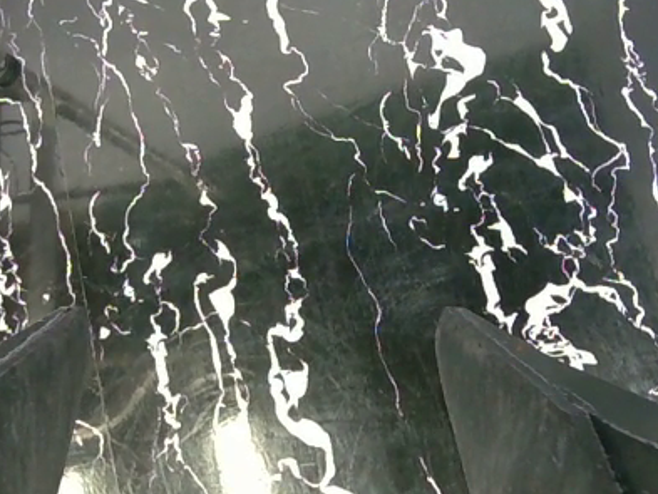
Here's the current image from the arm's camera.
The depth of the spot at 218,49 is 40cm.
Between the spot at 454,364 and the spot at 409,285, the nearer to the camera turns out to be the spot at 454,364.
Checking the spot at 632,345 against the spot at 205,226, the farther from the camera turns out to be the spot at 205,226.
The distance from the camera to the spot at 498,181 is 35cm.
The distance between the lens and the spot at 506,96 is 36cm.
